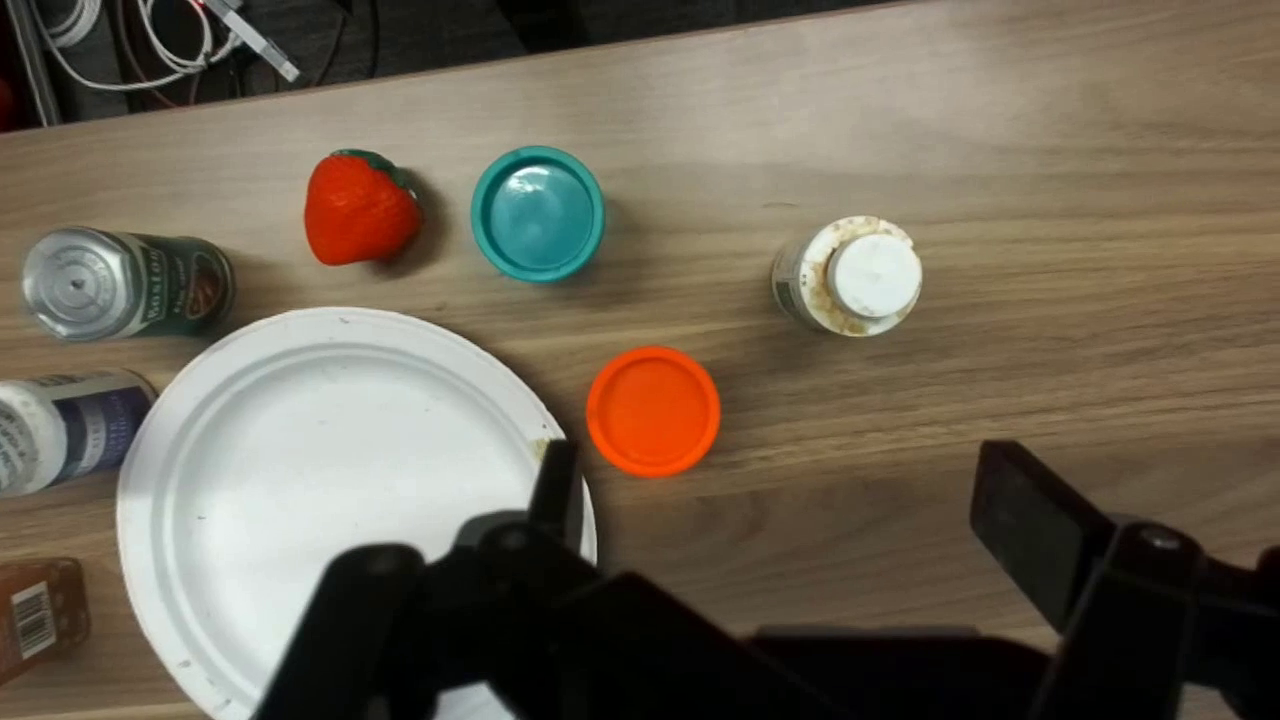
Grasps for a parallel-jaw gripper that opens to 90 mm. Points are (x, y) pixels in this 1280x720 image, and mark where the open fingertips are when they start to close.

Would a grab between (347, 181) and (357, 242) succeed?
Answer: No

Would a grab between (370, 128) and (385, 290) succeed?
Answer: Yes

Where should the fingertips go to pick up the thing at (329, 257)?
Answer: [[359, 293], [395, 134]]

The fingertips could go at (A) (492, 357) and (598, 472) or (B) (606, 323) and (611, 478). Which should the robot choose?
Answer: B

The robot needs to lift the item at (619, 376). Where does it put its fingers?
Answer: [[572, 378], [739, 423]]

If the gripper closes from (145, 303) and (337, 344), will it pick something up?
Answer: No

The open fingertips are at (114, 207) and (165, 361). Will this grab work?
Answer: Yes

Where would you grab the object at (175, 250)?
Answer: [[131, 208], [140, 362]]

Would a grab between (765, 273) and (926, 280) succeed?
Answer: Yes

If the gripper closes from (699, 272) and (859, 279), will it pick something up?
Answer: No

